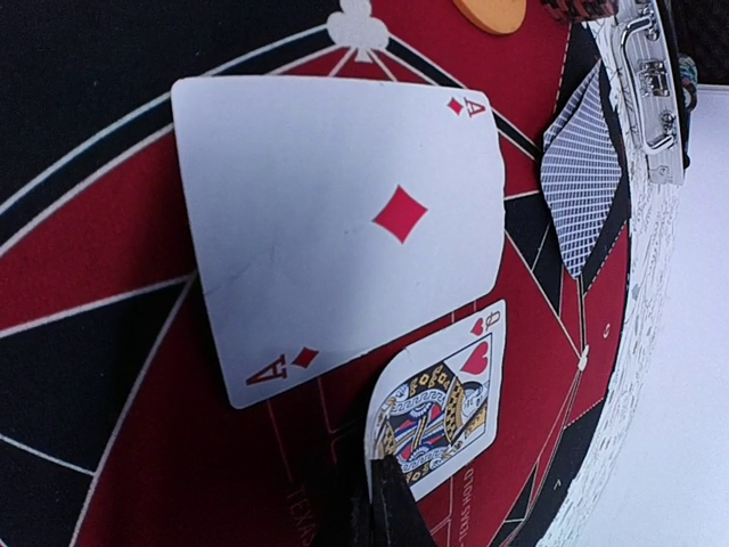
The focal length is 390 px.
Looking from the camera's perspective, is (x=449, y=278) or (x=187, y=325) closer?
(x=187, y=325)

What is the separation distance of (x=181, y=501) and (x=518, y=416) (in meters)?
0.138

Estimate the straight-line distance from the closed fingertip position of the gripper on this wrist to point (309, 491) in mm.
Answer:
18

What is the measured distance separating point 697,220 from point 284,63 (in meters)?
0.616

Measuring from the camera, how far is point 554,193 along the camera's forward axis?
0.437 feet

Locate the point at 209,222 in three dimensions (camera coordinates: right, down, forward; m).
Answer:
(-0.026, -0.008, 0.060)

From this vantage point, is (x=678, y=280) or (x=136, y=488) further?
(x=678, y=280)

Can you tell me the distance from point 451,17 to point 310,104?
5.6 cm

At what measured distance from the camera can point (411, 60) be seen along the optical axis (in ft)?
0.274

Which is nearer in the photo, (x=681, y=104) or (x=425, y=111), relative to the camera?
(x=425, y=111)

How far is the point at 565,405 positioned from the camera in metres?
0.194

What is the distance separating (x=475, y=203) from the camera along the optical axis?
3.98 inches

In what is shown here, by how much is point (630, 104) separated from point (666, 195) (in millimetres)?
229

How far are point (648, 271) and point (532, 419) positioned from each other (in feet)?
0.851

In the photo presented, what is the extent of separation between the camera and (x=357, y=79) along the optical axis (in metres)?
0.075

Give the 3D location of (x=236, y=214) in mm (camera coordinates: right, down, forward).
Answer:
(-22, -9, 63)

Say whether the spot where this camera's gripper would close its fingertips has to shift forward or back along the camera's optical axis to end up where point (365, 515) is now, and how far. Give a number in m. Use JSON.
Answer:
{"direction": "back", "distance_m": 0.024}

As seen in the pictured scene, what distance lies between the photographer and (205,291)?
6.1 centimetres

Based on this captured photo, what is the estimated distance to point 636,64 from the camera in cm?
20.5

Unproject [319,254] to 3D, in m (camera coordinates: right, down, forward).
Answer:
(-0.009, -0.003, 0.074)

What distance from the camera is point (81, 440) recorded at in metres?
0.051

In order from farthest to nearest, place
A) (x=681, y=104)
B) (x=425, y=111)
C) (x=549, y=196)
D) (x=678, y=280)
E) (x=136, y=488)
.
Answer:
(x=678, y=280), (x=681, y=104), (x=549, y=196), (x=425, y=111), (x=136, y=488)

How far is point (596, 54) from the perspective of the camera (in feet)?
0.526

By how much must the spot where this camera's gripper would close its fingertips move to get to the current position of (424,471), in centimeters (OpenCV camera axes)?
(1.7, 1.2, 1.9)

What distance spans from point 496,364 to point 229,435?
9.3cm

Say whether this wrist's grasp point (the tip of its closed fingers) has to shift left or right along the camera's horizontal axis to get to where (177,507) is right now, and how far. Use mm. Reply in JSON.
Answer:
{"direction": "left", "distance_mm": 41}

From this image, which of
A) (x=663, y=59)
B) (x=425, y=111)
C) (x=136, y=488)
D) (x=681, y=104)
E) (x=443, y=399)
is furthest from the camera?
(x=681, y=104)
